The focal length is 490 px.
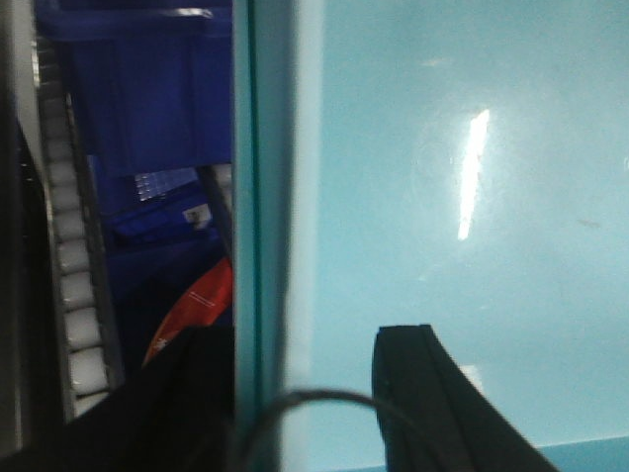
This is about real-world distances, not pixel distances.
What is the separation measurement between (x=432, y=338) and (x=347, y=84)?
10.6cm

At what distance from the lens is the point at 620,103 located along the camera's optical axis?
20.0cm

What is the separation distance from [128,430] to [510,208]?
0.548 ft

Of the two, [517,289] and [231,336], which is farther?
[517,289]

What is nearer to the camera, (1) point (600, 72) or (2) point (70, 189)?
(1) point (600, 72)

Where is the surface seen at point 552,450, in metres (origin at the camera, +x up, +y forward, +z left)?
(-0.090, 0.212, -0.099)

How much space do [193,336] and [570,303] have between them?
0.167 metres

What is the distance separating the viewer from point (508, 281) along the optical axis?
199mm

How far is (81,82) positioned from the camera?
0.403 m

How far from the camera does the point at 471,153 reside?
0.607 ft

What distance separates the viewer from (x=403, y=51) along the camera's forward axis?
0.170 m

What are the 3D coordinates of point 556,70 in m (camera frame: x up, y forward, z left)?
(0.064, 0.190, -0.094)

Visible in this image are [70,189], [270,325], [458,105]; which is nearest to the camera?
[270,325]

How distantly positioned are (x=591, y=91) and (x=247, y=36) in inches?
6.15

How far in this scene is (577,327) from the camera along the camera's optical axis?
207mm

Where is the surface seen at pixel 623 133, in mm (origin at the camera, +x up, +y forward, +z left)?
(42, 202, -126)

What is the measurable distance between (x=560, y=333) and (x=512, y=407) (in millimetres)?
36

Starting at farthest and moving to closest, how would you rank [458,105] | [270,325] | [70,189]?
[70,189] > [458,105] > [270,325]

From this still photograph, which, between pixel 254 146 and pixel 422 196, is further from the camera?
pixel 422 196

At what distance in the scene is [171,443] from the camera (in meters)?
0.076

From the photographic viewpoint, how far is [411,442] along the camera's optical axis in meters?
0.075

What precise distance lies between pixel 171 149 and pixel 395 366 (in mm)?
443

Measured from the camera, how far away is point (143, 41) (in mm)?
380
